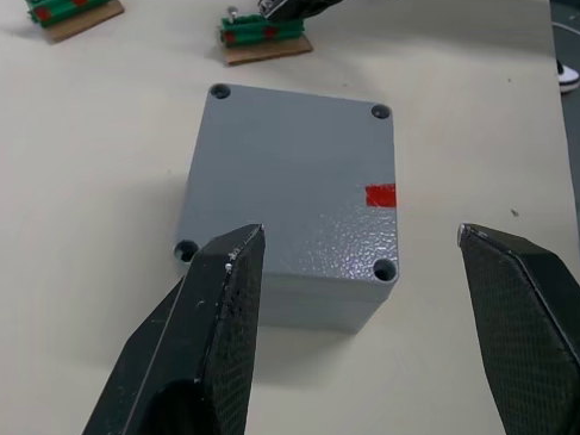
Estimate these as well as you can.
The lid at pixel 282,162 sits 166 mm from the camera.
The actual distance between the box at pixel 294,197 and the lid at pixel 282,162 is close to 14 mm.
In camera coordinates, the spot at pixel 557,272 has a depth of 68 mm.
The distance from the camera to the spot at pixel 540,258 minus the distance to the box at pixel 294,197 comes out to -88 mm.
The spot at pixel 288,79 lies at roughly 262 mm from the camera.
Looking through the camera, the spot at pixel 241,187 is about 160 mm away.
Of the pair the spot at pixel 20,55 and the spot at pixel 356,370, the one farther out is the spot at pixel 20,55.
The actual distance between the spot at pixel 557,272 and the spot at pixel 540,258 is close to 4 mm.
